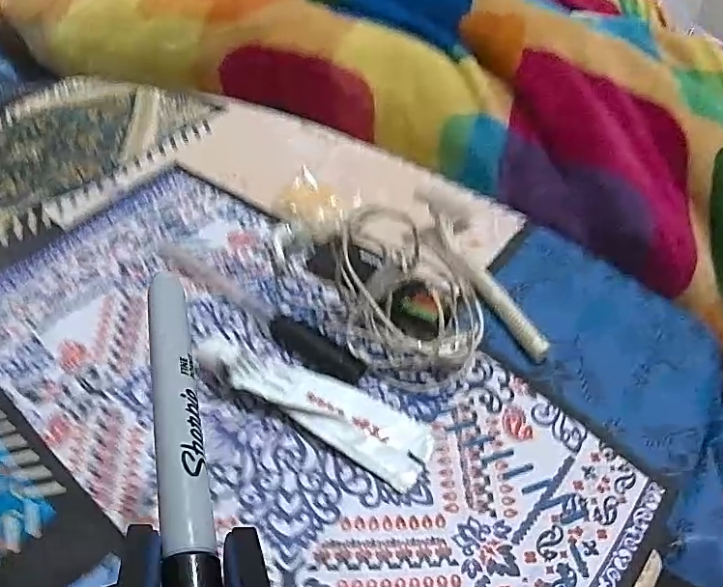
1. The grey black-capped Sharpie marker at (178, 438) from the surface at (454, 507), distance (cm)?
13 cm.
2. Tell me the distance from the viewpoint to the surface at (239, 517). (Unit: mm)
199 mm.
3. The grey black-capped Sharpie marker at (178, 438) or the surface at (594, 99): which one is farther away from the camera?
The surface at (594, 99).
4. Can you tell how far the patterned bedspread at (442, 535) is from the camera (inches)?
8 in.
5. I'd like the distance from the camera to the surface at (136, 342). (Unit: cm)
25 cm.
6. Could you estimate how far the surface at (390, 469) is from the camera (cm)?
22 cm.
